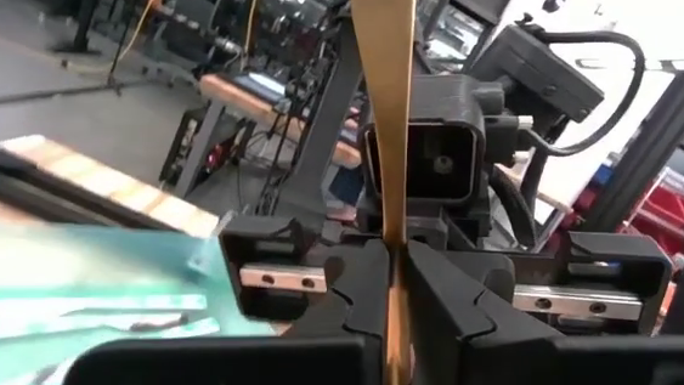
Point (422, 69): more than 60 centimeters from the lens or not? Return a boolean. false
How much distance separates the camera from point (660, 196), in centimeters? Maybe 367 centimeters.
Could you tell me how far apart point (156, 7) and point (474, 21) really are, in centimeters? 347 centimeters or so.
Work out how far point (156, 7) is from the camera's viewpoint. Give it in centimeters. I'd estimate 360 centimeters.
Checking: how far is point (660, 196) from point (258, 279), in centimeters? Looks like 471 centimeters.
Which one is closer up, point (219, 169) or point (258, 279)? Going with point (258, 279).
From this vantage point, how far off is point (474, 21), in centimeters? I'd estimate 465 centimeters.
